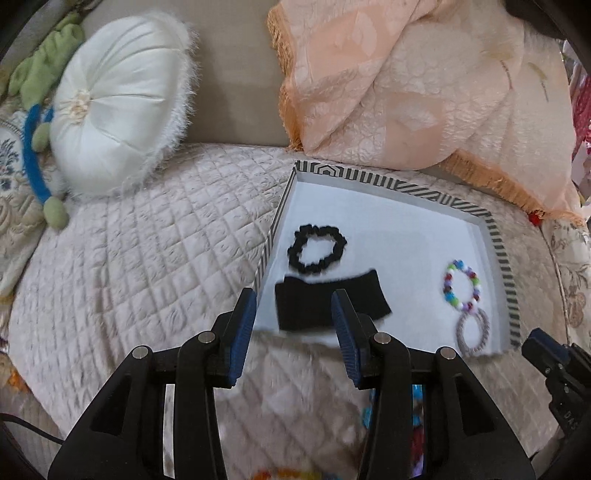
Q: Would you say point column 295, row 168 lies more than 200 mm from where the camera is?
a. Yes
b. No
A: a. Yes
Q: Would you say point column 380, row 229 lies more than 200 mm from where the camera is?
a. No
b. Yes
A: b. Yes
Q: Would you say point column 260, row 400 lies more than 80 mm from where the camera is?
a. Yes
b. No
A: a. Yes
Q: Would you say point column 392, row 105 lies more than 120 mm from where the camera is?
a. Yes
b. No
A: a. Yes
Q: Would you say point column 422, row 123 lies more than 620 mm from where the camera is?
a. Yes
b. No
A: b. No
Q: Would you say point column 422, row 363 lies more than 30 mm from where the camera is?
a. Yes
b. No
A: a. Yes
